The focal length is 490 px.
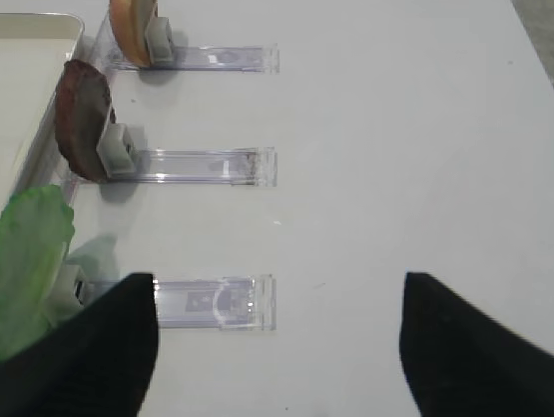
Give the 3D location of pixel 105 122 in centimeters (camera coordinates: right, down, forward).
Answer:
(-13.5, -6.8, 38.6)

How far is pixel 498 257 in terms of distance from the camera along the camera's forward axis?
0.365 metres

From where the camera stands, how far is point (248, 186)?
0.407 m

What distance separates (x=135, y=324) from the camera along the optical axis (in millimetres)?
105

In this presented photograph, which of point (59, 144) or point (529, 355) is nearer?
point (529, 355)

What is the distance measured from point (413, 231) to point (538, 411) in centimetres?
32.4

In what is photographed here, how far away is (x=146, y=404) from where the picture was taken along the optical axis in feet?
1.003

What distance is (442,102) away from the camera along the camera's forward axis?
46.7 centimetres

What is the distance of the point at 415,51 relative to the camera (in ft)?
1.685

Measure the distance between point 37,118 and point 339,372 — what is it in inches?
13.80

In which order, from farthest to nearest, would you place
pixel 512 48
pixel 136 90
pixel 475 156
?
pixel 512 48
pixel 136 90
pixel 475 156

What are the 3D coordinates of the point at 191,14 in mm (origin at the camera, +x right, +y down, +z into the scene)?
(-98, -222, 559)

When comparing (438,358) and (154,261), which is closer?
(438,358)

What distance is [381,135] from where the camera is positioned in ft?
1.447

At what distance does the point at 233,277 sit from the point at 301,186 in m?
0.100

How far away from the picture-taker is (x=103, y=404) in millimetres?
89

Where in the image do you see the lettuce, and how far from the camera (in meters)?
(23, 264), 0.275 meters

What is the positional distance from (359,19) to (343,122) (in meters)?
0.168
